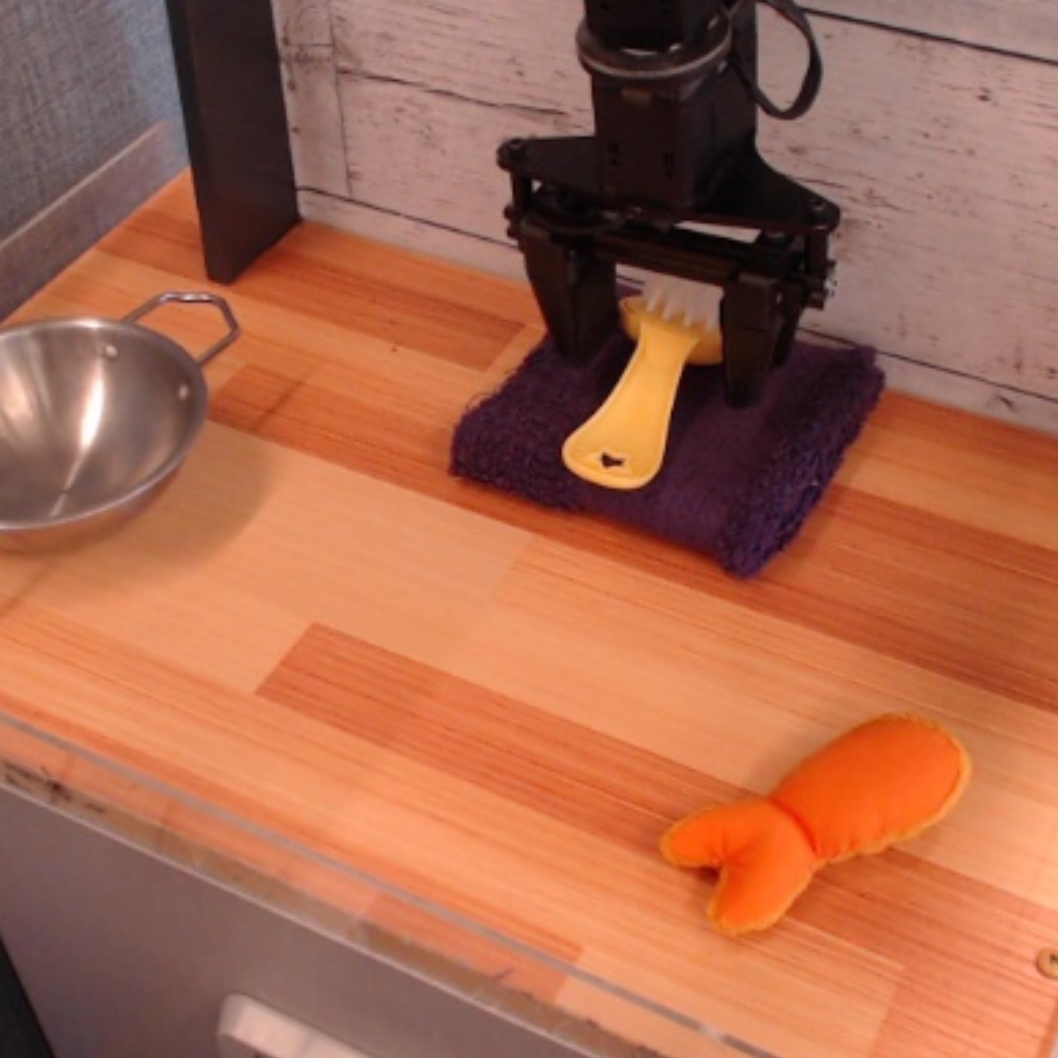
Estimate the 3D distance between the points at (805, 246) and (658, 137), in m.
0.050
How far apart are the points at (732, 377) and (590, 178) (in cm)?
7.0
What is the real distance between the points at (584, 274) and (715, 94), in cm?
7.7
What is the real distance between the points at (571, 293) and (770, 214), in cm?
7.1
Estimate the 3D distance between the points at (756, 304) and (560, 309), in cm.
6.7
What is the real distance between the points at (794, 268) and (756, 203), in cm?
2.1
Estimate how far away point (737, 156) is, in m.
0.466
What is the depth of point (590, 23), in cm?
42.2
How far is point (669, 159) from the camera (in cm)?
44.0
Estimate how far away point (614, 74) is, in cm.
41.9
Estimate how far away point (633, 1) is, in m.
0.412
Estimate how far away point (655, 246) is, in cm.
47.3
